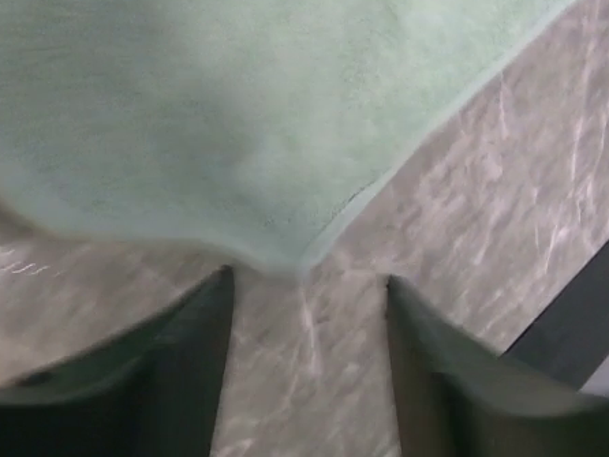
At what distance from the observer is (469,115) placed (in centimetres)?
25.8

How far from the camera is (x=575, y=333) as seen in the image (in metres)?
0.398

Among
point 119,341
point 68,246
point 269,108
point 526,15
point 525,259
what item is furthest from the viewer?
point 525,259

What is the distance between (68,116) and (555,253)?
303 millimetres

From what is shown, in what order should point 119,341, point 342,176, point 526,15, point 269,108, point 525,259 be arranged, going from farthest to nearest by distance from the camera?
point 525,259 > point 526,15 > point 342,176 > point 269,108 > point 119,341

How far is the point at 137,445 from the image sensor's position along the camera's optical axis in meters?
0.078

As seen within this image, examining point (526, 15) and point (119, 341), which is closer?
point (119, 341)

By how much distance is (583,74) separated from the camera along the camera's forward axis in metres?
0.296

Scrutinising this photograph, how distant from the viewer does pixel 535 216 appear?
0.320 meters

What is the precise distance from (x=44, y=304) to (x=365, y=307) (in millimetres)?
146

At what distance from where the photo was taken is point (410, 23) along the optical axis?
221 mm

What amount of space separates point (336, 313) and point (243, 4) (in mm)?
145

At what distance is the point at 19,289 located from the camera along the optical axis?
0.178 m

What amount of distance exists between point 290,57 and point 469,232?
0.148 meters

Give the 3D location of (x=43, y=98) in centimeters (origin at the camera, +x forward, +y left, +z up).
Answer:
(16.2, 7.8, 3.9)

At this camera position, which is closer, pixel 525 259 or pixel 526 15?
pixel 526 15

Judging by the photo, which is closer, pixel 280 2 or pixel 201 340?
pixel 201 340

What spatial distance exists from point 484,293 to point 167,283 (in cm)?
19.8

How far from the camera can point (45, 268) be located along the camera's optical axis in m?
0.180

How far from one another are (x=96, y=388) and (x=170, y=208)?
128 millimetres

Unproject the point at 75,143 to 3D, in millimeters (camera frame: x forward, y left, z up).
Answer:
(171, 72, 27)

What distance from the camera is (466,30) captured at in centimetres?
23.8

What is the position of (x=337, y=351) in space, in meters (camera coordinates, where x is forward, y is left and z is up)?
(0.269, -0.017, -0.062)
